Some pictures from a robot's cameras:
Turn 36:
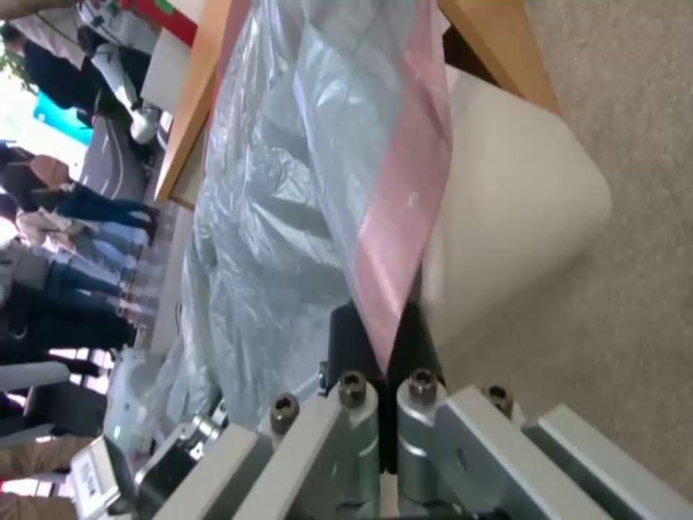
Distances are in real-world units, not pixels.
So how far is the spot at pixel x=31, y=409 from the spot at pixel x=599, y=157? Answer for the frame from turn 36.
2.23m
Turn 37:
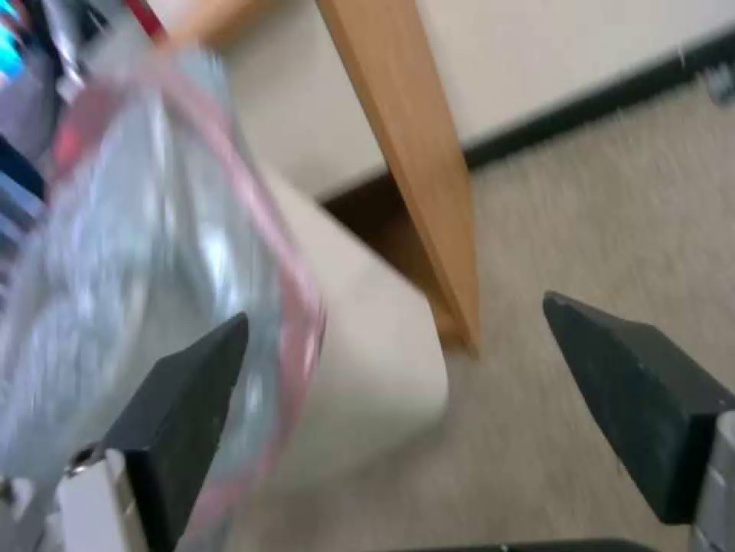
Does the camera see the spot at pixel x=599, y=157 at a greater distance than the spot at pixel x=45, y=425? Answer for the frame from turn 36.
no
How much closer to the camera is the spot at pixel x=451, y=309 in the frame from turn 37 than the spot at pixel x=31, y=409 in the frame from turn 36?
1.13m
